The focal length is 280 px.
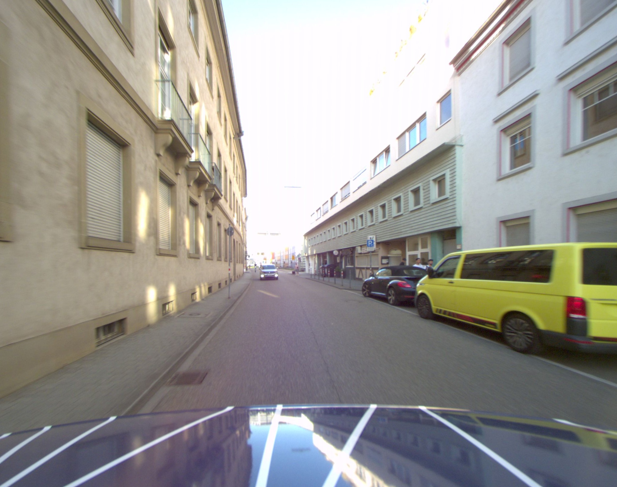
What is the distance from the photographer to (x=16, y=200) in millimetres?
2958

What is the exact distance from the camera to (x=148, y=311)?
6.06m

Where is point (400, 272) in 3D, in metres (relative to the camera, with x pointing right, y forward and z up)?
(3.32, 10.67, -1.13)

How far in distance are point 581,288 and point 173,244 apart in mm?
8830

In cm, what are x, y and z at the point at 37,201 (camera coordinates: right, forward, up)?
(-348, 325, 55)

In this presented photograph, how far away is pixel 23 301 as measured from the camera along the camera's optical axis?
2948 mm

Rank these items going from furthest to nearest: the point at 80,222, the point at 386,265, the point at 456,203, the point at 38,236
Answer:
the point at 386,265 > the point at 456,203 > the point at 80,222 > the point at 38,236

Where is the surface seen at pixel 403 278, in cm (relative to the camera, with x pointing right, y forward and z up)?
(334, 1033, -130)

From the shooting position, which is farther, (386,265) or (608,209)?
(386,265)

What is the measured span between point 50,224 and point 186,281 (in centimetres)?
600

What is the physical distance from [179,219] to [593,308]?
30.8ft

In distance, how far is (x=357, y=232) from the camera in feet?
77.0

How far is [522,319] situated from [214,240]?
1266cm

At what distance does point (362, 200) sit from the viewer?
21.9 metres

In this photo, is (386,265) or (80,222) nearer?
(80,222)

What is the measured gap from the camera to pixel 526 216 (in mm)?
9295

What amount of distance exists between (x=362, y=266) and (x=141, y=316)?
19.2 metres

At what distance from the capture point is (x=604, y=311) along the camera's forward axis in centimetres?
428

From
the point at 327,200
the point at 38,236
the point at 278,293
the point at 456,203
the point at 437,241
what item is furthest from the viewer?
the point at 327,200

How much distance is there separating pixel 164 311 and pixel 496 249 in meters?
11.2

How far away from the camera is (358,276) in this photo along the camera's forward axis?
24030mm

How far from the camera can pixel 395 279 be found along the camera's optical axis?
34.8 feet

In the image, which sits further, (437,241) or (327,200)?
(327,200)
